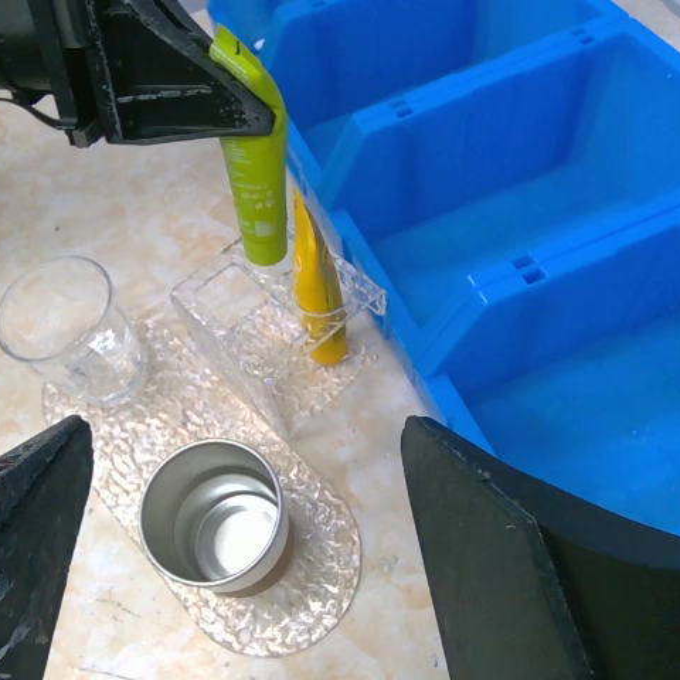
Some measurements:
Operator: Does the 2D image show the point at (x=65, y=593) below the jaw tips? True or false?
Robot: True.
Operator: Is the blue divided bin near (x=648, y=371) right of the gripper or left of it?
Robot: Right.
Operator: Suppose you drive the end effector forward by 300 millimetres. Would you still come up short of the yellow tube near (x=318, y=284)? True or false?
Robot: False.
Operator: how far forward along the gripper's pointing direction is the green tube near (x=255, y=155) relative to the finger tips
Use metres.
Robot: 0.207 metres.
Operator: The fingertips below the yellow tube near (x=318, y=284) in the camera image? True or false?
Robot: True.
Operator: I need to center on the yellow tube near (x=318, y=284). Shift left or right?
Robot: Right.
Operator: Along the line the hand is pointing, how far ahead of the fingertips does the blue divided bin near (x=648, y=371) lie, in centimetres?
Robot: 16.1 centimetres.
